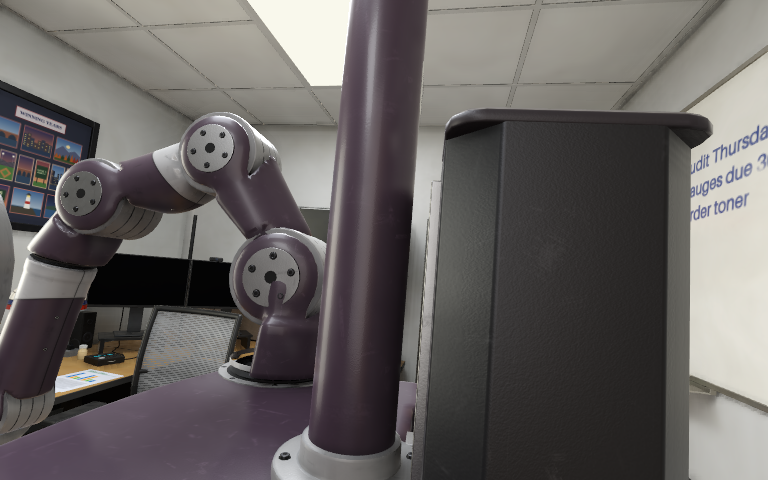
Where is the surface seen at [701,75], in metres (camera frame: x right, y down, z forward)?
(1.273, -0.660, 1.508)

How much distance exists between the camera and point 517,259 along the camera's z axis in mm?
119

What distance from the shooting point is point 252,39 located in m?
1.897

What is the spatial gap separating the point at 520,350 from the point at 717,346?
1.649m

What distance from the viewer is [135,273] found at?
2238 mm

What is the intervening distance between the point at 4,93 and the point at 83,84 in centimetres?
44.0

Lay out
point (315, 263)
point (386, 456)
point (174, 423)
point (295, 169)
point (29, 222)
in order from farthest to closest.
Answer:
point (295, 169) > point (29, 222) > point (315, 263) > point (174, 423) > point (386, 456)

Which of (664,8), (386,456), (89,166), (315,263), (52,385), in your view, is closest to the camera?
(386,456)

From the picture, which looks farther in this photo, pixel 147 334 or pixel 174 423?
pixel 147 334

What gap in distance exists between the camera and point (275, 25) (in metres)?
1.761

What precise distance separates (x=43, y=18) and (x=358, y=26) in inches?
99.99

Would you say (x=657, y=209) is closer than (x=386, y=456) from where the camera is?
Yes

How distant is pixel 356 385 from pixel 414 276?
2506 millimetres

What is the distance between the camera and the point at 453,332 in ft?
0.426

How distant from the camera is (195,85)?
2.453m

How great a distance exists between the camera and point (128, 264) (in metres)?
2.217

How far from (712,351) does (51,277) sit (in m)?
1.805

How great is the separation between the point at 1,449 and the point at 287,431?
0.524 feet

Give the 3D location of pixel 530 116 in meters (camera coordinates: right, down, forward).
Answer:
(0.048, -0.040, 0.123)

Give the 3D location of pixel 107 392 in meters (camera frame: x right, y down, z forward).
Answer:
(-1.652, 0.911, 2.246)

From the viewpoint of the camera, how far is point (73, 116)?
6.994 feet

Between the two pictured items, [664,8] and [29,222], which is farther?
[29,222]

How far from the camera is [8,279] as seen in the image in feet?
0.353
